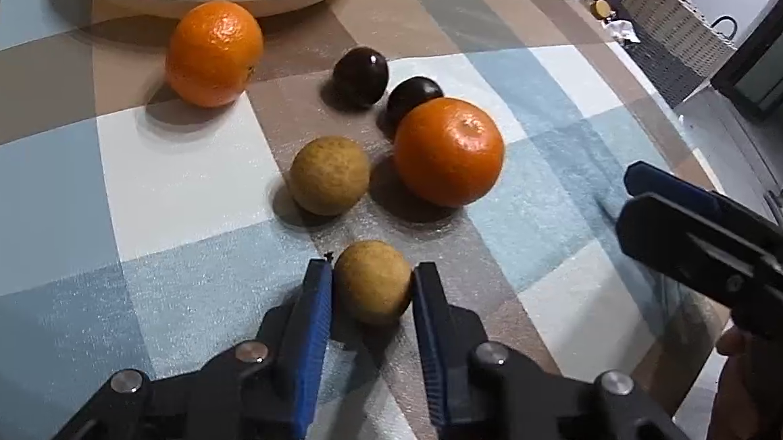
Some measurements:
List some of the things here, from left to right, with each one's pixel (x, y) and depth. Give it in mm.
1. yellow green fruit: [329, 175]; 132 mm
2. dark round fruit: [361, 77]; 173 mm
3. yellow green fruit: [373, 279]; 117 mm
4. dark round fruit: [414, 92]; 173 mm

